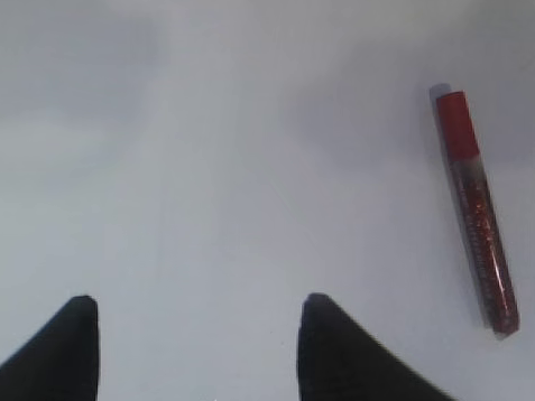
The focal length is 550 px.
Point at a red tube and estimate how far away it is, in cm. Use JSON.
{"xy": [452, 108], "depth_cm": 26.8}
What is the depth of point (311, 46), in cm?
27.1
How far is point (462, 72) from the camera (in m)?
0.279
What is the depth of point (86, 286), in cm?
27.3
